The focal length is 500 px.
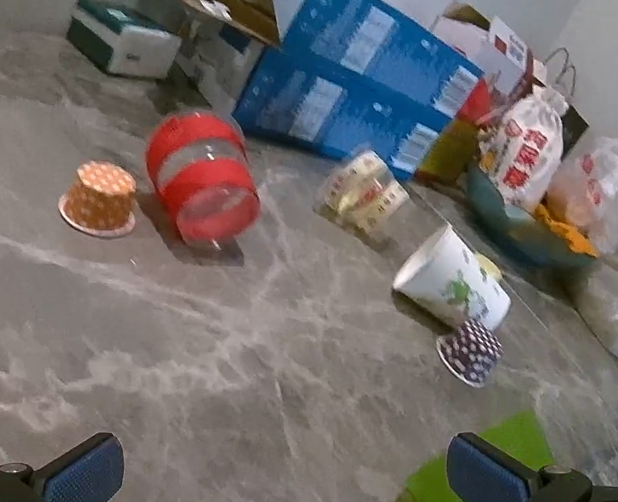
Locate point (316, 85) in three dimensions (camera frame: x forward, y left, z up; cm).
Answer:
(52.7, -0.9, 18.1)

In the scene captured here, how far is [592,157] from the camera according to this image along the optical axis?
628 mm

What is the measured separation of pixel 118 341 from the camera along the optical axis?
0.712 ft

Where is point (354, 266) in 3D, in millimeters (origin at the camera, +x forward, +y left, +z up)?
(399, -36, -12)

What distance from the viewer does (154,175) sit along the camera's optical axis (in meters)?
0.306

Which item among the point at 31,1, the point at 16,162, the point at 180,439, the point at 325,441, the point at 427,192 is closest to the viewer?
the point at 180,439

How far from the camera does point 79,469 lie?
9.8 centimetres

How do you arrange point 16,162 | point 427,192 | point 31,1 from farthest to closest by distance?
1. point 427,192
2. point 31,1
3. point 16,162

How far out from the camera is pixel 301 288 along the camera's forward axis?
0.332 meters

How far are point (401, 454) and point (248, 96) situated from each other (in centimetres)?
38.6

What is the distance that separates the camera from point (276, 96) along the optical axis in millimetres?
517

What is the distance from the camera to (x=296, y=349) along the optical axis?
0.914 feet

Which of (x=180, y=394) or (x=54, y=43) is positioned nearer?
(x=180, y=394)

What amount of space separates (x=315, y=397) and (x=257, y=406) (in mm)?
37

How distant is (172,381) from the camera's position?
21.4 centimetres

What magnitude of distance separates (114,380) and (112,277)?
6.9 cm

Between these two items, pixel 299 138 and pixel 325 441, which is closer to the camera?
pixel 325 441

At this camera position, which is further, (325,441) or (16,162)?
(16,162)

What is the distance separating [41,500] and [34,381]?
0.123 metres

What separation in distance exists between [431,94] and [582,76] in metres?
0.653

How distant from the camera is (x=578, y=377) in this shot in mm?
468

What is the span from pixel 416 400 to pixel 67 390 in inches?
7.99

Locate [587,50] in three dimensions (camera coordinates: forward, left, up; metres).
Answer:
(0.986, -0.650, 0.494)
